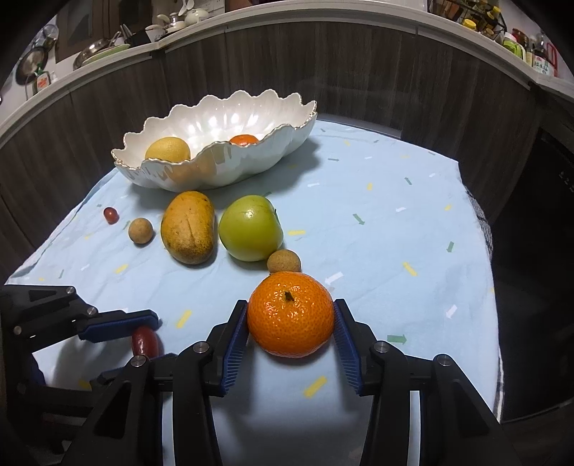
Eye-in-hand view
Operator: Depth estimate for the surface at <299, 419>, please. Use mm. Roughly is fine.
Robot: 93 millimetres
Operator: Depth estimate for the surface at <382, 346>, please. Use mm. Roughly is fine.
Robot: 75 millimetres
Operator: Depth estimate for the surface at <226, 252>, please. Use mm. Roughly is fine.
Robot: 174 millimetres
